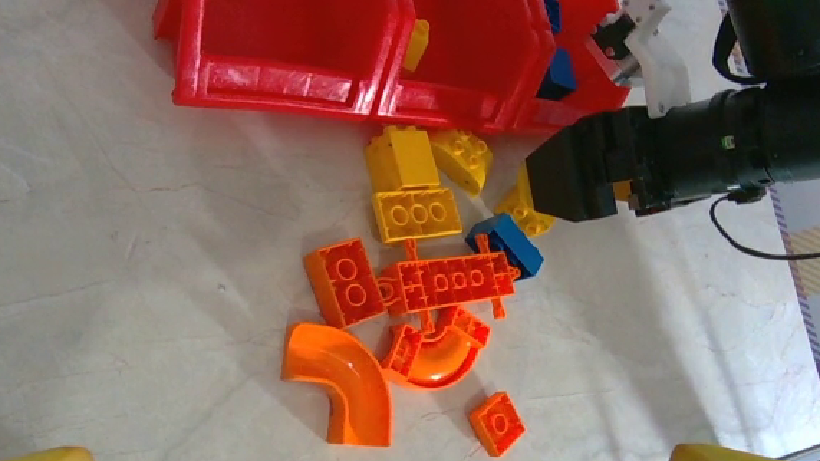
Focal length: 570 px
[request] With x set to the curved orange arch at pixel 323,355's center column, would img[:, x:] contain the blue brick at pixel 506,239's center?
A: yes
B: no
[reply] A
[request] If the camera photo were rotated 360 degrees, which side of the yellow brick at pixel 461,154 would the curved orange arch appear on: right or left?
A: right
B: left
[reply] B
